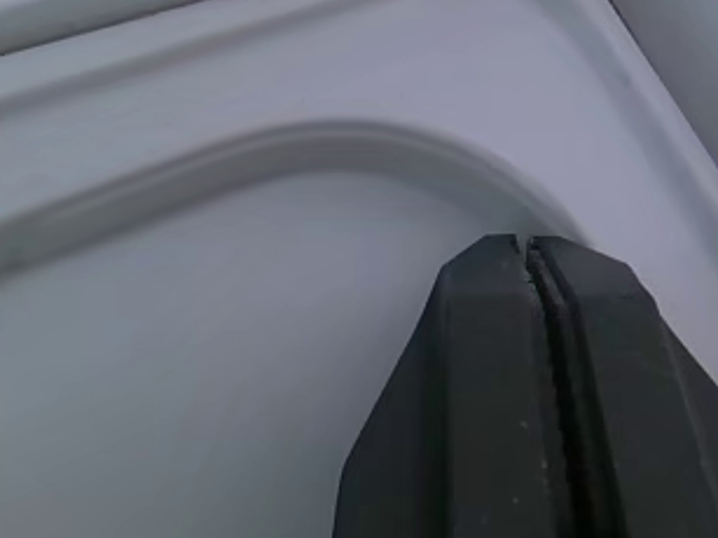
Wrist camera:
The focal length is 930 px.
The surface at (349,69) is at a depth of 0.103 m.
The estimated distance from the surface at (349,69) to the surface at (606,417) is 0.055 m.
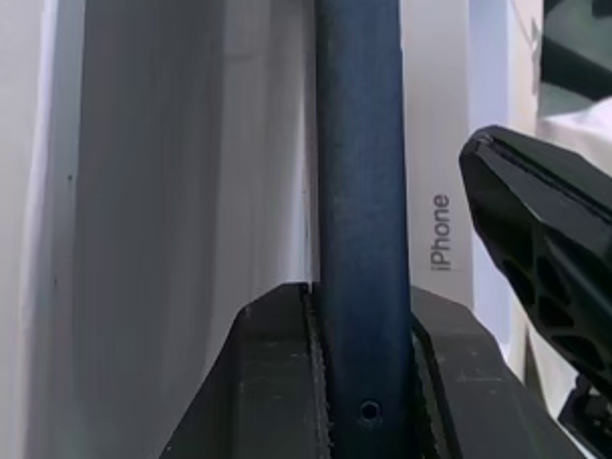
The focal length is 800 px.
The surface at (204,234) is at a depth of 0.136 m.
The estimated distance from the surface at (59,81) to the surface at (3,369) is 0.031 m.
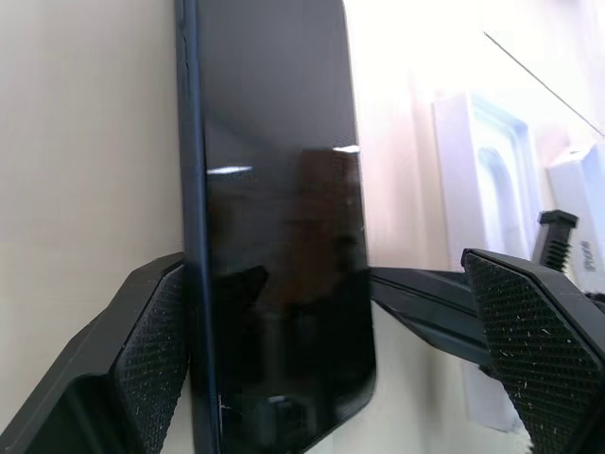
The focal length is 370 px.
The surface at (544,142) is at a depth of 0.310 m.
The estimated distance from the surface at (101,31) to the surface at (361,226) is 0.097 m.
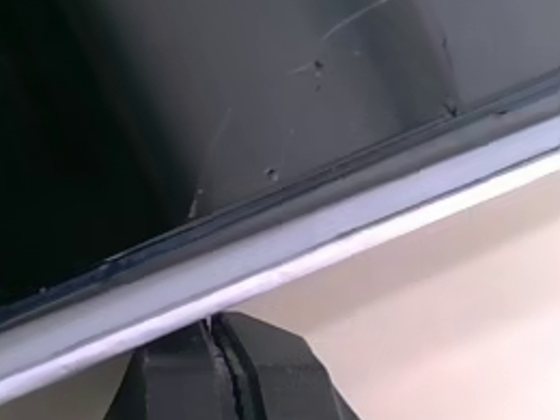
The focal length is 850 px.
The surface at (472,106) is at a depth of 0.103 m.
The estimated distance from the surface at (550,227) to the surface at (554,76) is 0.033 m.
